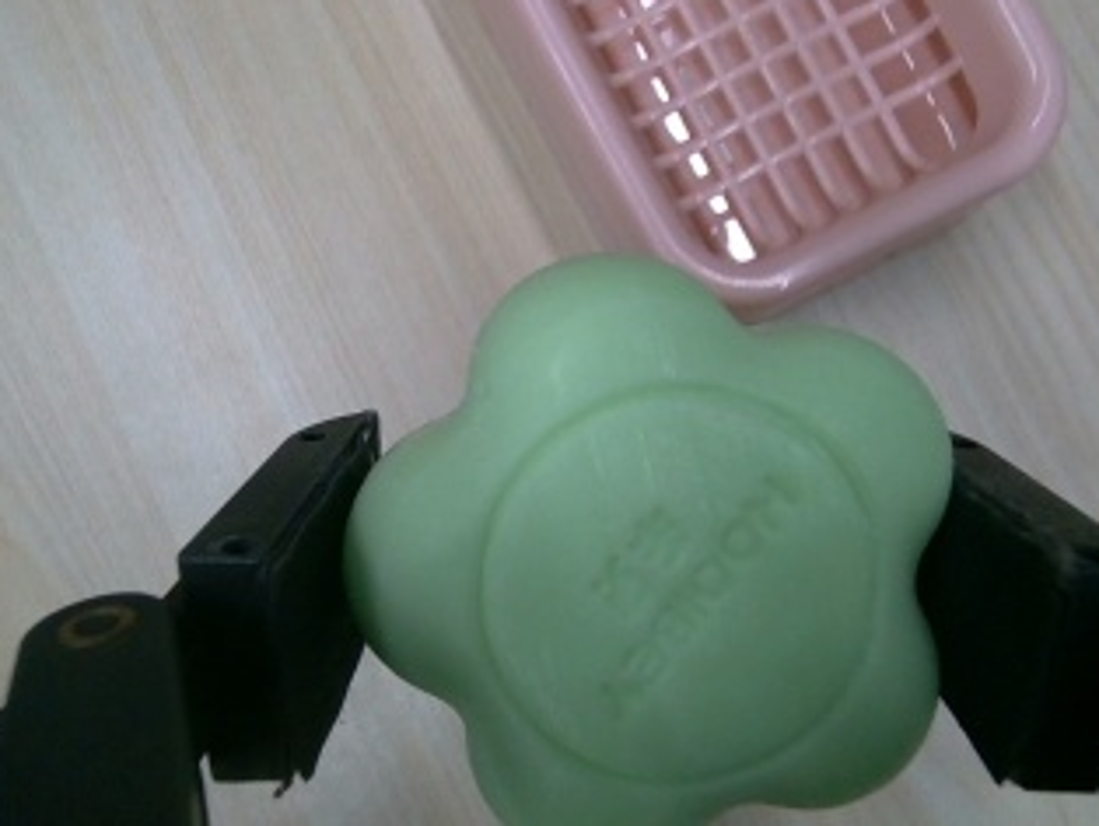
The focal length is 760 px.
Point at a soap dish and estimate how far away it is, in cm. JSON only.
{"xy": [785, 106], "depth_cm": 15.5}
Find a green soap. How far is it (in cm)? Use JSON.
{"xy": [649, 565], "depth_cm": 6.7}
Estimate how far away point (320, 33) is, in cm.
17.3
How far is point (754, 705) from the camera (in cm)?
6.9
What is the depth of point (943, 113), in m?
0.15
